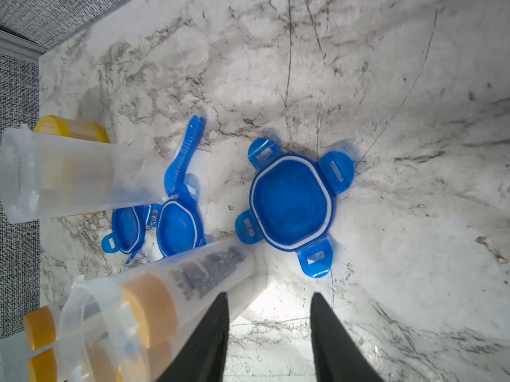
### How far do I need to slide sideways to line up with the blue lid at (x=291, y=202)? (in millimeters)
Maybe 19 millimeters to the right.

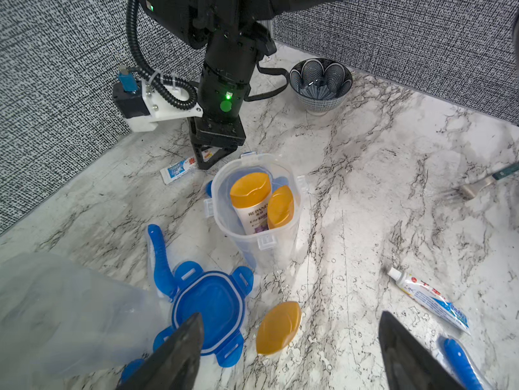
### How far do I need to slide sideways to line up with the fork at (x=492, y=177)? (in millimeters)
Maybe 332 millimeters to the right.

